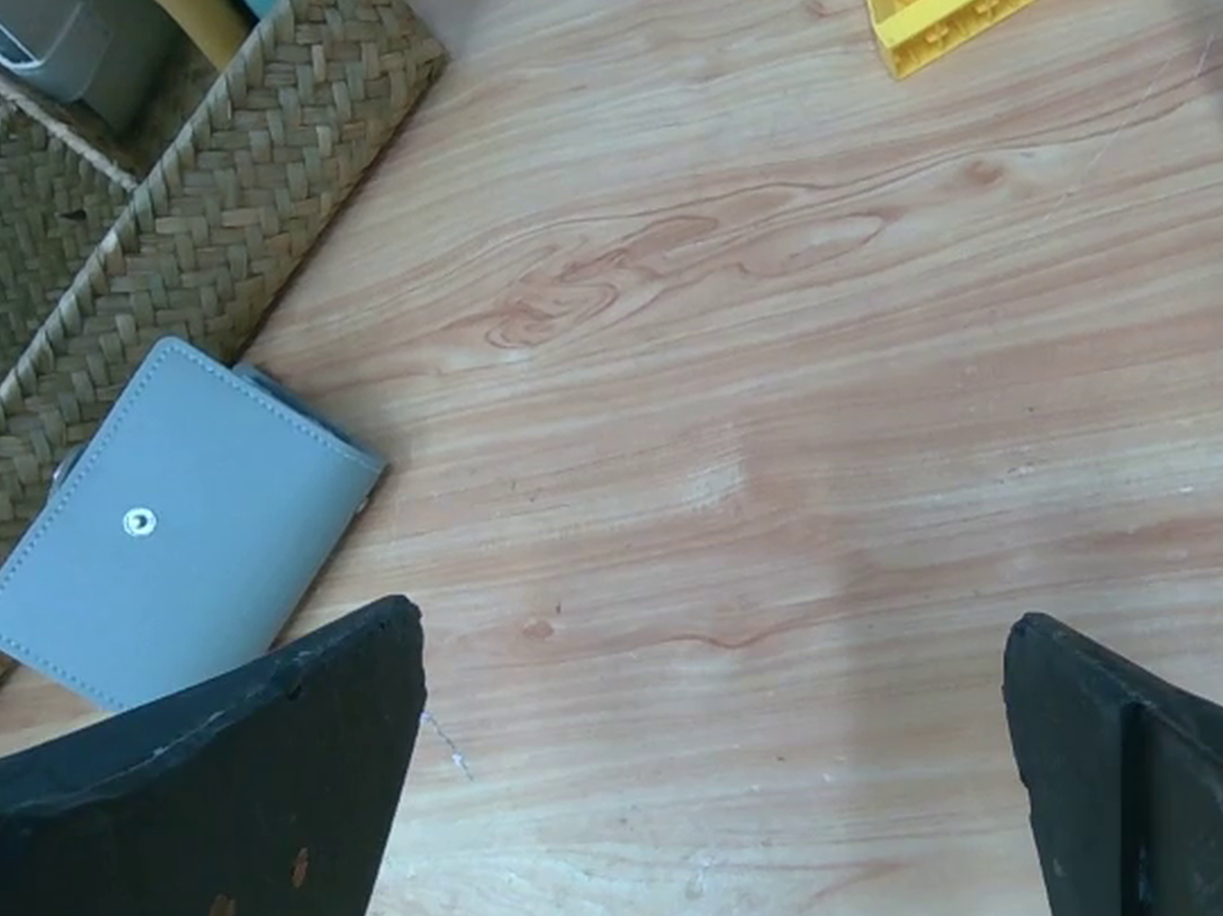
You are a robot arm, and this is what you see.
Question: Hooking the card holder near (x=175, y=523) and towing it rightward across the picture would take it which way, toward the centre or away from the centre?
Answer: toward the centre

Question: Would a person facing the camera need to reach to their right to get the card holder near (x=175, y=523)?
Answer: yes

